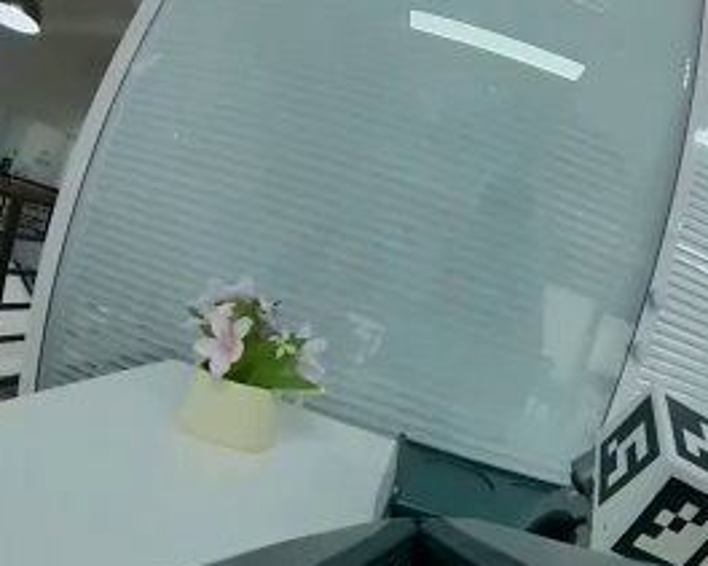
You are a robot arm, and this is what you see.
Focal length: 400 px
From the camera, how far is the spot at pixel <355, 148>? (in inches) Around 27.8 inches.
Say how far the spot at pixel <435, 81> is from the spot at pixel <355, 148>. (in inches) Around 7.5 inches, point to point.
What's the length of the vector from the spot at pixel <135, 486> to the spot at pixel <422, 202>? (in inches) The distance is about 22.4 inches.
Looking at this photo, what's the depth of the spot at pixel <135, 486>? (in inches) The camera is 13.1 inches from the spot at pixel <135, 486>.
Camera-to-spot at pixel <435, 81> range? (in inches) About 27.2 inches from the camera.
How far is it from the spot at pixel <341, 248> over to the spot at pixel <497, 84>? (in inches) Just about 16.1 inches.
